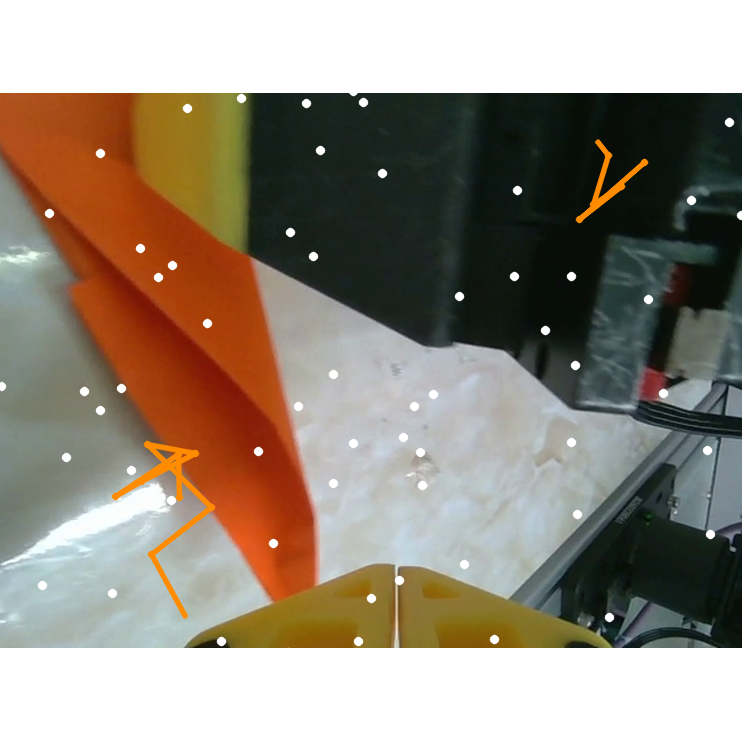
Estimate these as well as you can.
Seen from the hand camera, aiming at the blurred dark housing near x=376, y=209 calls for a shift up.
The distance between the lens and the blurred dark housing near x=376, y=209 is 7 centimetres.
